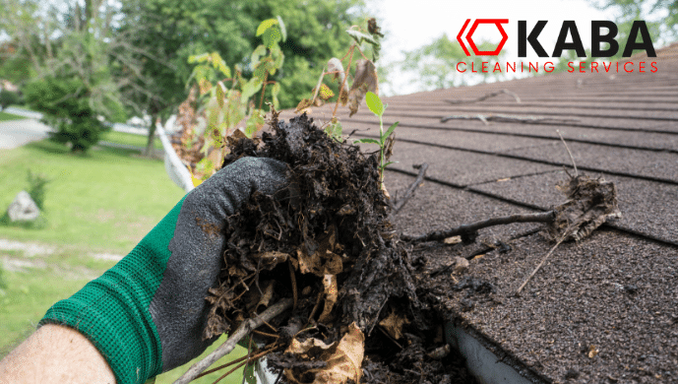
Checking: how far is the small plant sprout from my camera right now? Roughly is fine.
Answer:
Approx. 0.45 metres
Do you think the dry stick at <479, 224> or the leafy branch at <229, 99> is closer to the camera?
Answer:
The dry stick
Not the length, the width: how wide is the small plant sprout? Roughly is fine.
Answer:
Approx. 0.04 metres
how wide would u say the leafy branch at <229, 99> is
Roughly is fine.
Answer:
Approx. 0.14 metres
Give me a length estimate for the dead leaves at <584, 208>. Roughly is fine.
Answer:
Approx. 0.08 metres
